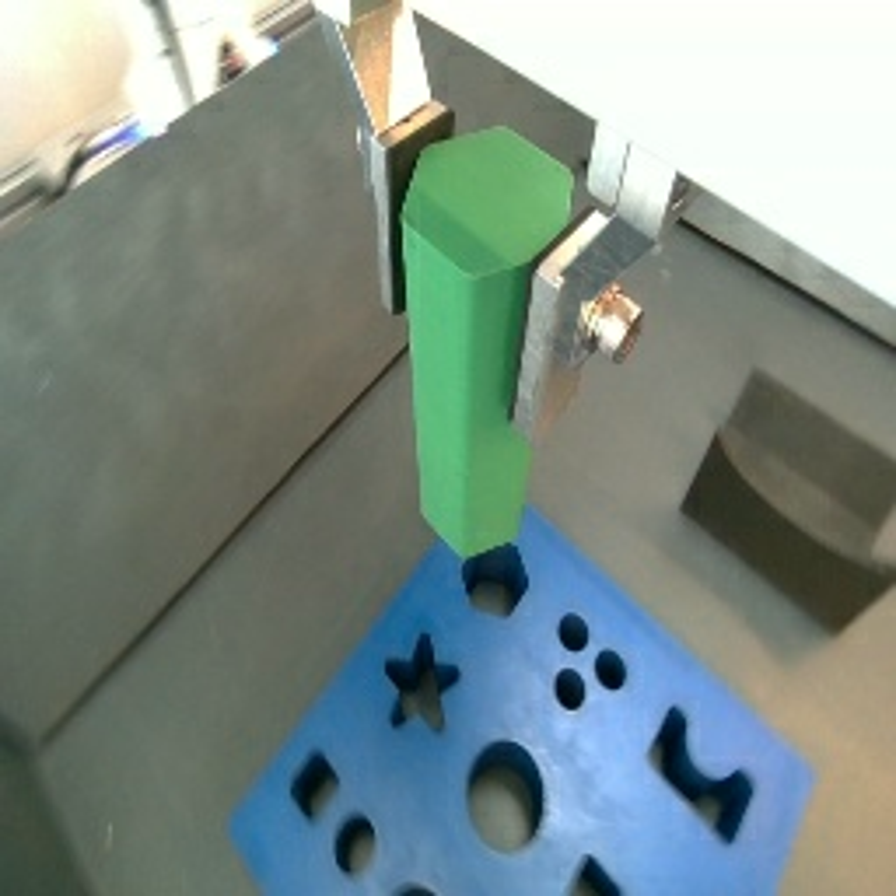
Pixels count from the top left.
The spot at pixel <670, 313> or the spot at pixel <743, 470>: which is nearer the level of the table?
spot at pixel <670, 313>
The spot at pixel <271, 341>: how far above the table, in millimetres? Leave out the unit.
75
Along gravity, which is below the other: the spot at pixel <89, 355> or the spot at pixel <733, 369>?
spot at pixel <733, 369>
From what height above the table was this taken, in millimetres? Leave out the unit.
371
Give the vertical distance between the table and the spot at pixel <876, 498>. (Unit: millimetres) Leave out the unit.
26
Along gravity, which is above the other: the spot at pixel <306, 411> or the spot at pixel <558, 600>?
spot at pixel <558, 600>
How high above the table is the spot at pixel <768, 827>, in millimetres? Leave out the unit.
49
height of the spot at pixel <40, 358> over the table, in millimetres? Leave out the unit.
153
